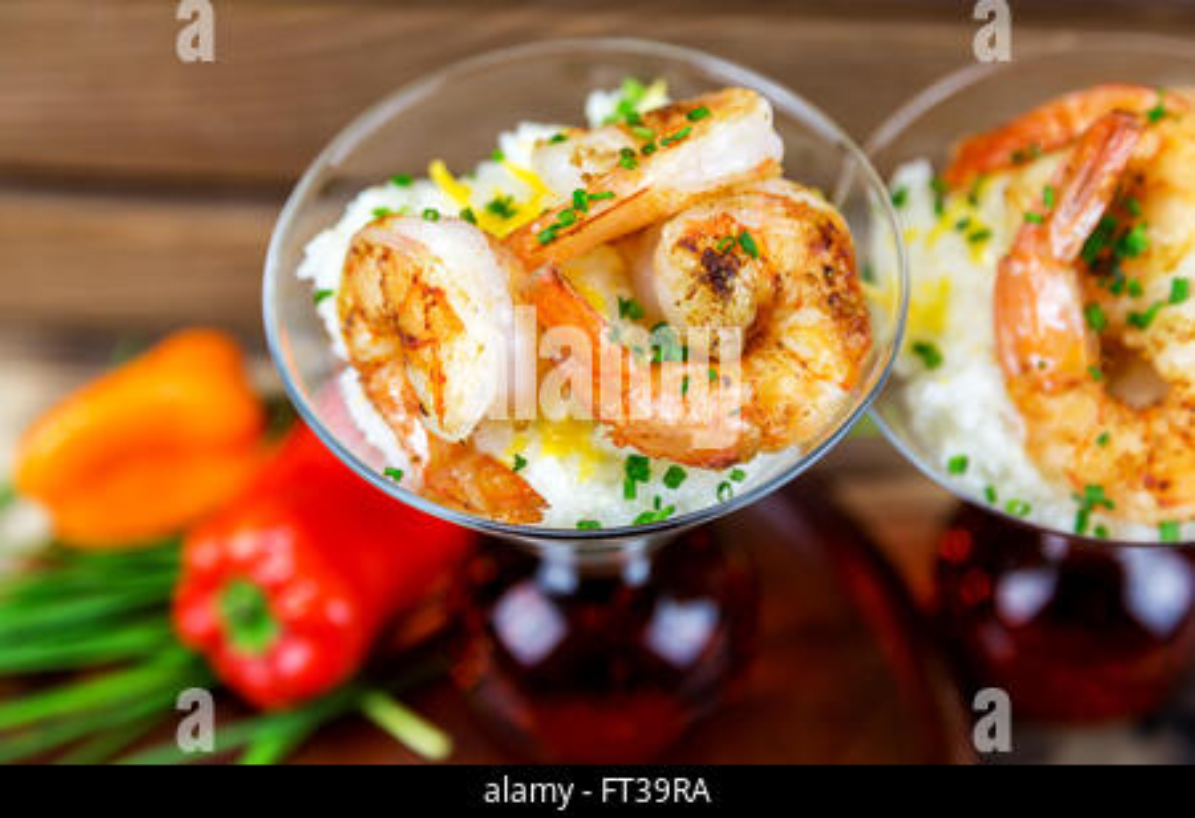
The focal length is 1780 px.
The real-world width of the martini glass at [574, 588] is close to 10 centimetres.
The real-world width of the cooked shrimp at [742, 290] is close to 5 centimetres.
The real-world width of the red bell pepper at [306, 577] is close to 4 centimetres.
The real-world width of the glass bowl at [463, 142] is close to 11 centimetres.
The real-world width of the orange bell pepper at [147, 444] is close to 4 centimetres.
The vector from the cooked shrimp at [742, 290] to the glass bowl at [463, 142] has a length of 8 centimetres.
